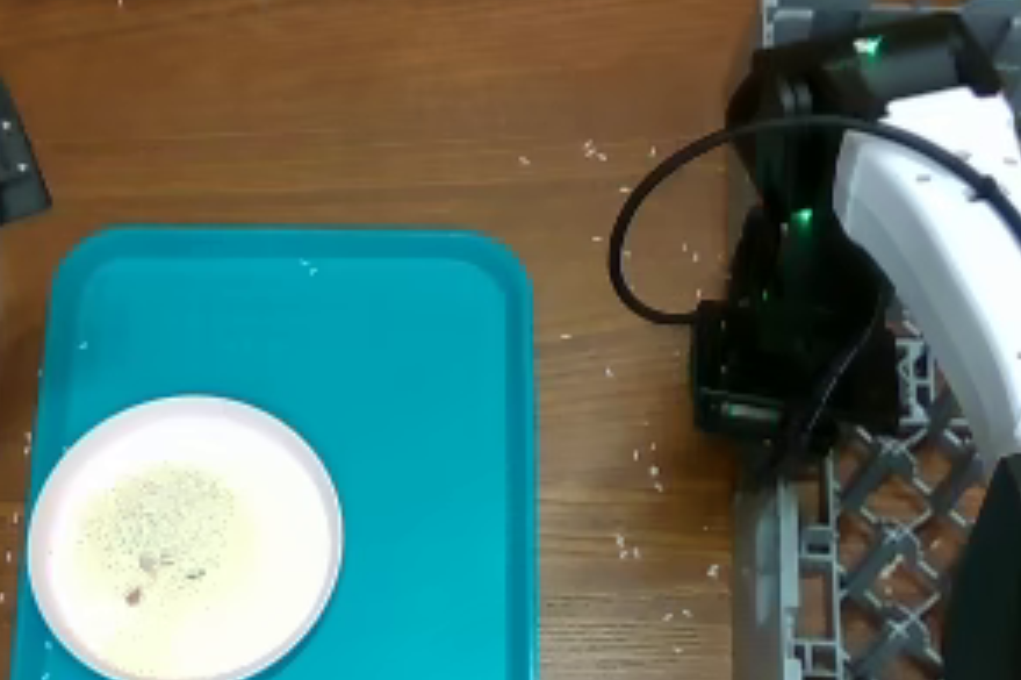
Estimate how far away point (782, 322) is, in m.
0.752
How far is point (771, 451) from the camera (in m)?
0.798
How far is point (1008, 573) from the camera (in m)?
0.531
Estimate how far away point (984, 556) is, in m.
0.547
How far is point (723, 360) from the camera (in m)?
0.791
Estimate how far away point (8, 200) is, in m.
0.773
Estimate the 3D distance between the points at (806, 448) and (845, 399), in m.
0.031
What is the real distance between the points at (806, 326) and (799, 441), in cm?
7.0
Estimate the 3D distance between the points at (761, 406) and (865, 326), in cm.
6.4
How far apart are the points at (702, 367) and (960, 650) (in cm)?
24.3
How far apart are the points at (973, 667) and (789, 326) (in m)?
0.228
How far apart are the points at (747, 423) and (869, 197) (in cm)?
17.3
